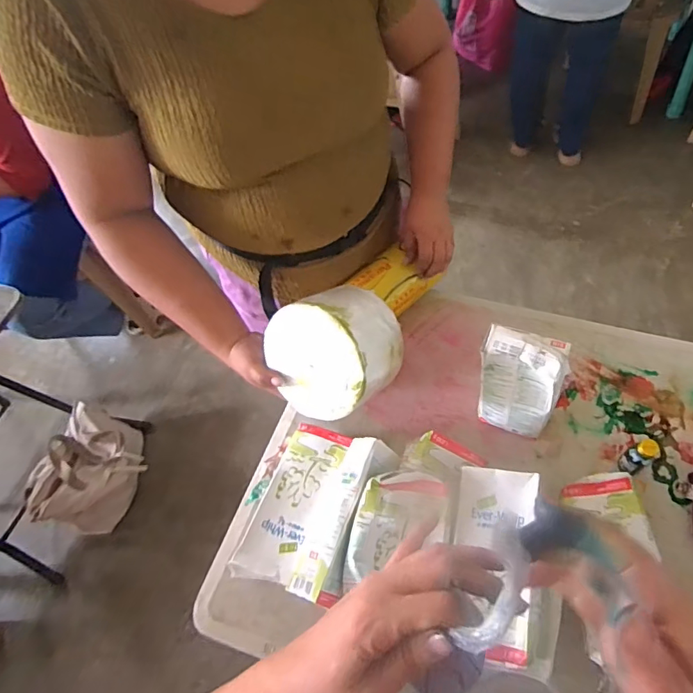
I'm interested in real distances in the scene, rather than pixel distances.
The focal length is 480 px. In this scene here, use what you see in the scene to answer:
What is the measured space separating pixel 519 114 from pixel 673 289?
88.9 centimetres

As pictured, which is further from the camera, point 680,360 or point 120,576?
point 120,576

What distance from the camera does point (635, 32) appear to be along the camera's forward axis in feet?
5.307

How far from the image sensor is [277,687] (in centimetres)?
25.9

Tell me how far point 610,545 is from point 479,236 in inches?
72.69

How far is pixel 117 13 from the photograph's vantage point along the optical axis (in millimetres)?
488

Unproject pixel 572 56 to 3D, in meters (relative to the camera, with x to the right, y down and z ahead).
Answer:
(0.783, -0.996, 1.554)

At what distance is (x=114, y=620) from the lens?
1368 millimetres

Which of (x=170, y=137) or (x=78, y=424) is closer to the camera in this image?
(x=170, y=137)

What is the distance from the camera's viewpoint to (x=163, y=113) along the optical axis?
0.537 m

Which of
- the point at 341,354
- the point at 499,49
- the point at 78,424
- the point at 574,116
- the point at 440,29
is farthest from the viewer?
the point at 499,49

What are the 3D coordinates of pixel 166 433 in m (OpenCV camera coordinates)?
(-0.509, 0.258, 1.509)

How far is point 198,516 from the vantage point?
1459 millimetres

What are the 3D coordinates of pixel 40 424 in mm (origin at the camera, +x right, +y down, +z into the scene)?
(-912, 241, 1633)

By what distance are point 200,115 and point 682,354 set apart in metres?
0.735

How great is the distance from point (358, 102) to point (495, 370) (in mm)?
366

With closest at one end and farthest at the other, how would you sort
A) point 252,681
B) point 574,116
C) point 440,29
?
point 252,681 → point 440,29 → point 574,116

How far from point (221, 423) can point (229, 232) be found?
3.083ft

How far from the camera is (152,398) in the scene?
154.4cm

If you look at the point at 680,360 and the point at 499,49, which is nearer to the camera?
the point at 680,360

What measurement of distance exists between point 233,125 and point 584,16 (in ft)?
4.722

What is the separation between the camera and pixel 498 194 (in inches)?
74.68

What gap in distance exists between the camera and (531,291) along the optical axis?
155.6 centimetres
